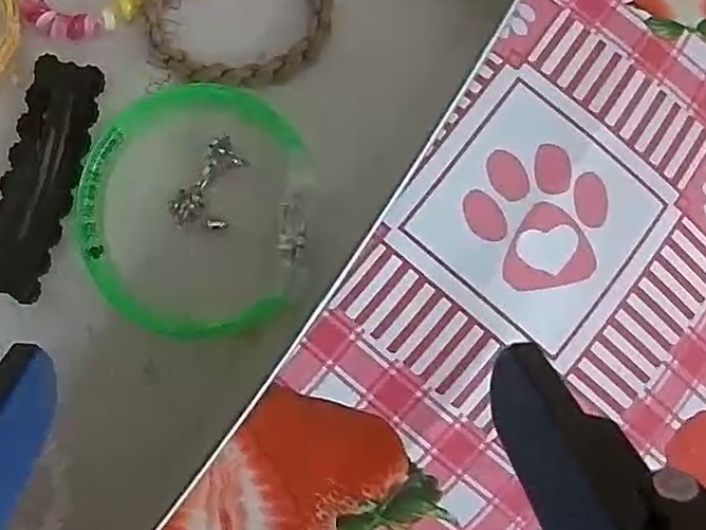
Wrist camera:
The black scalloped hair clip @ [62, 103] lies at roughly 20.8 centimeters from the camera.
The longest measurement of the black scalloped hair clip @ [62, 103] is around 7.9 centimeters.
